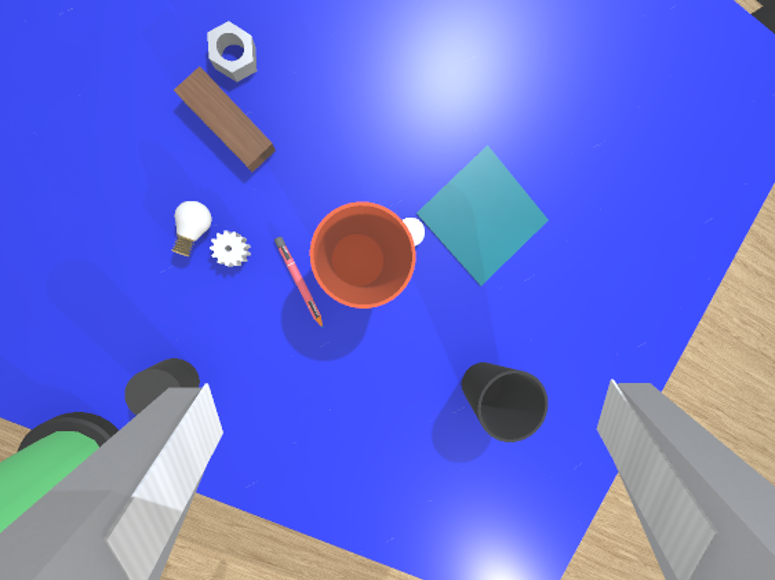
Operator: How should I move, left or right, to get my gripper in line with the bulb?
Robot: Left.
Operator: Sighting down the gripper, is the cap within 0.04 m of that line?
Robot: Nope.
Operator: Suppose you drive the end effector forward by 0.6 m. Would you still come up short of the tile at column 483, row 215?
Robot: Nope.
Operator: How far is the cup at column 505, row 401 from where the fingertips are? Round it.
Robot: 0.39 m.
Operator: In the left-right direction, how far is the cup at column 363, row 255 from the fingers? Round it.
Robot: 0.05 m to the left.
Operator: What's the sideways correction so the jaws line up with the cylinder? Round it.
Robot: 0.23 m to the left.
